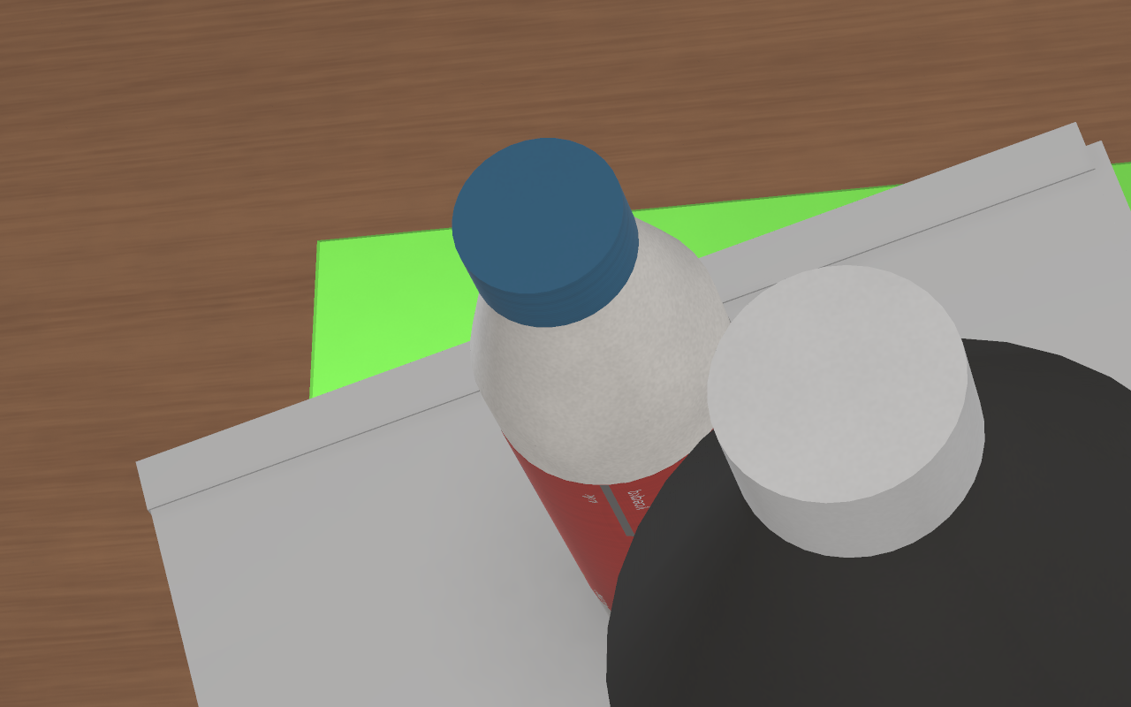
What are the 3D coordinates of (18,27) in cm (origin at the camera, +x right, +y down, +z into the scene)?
(-39.0, -23.3, 261.5)

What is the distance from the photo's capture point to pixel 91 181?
2544 millimetres

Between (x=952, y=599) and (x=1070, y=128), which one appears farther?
(x=1070, y=128)

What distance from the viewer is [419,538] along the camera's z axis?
77.2cm

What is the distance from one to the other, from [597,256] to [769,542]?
0.190 meters

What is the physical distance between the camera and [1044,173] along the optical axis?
77.6 cm

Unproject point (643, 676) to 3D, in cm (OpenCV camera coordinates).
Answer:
(1.0, 4.2, 47.8)

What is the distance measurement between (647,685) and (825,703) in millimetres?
38

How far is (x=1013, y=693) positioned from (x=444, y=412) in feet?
1.149

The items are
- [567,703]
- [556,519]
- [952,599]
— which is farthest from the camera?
[567,703]

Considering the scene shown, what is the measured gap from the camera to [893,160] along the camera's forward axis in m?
2.408

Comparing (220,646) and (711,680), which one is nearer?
(711,680)

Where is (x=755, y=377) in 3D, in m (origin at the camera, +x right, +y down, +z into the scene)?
(0.022, 0.003, 0.420)

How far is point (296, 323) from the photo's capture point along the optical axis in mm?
2456

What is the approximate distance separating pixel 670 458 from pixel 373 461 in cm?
13.4

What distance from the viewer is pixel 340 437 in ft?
2.578

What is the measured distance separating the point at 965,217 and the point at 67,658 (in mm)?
1674

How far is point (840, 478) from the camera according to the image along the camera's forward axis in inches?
16.21

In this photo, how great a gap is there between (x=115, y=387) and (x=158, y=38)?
0.273m

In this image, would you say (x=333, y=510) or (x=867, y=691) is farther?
(x=333, y=510)

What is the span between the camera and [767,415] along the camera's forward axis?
0.417m

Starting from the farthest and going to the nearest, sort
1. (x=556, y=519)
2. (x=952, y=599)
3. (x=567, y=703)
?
(x=567, y=703)
(x=556, y=519)
(x=952, y=599)

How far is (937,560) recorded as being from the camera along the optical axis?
42.9 cm
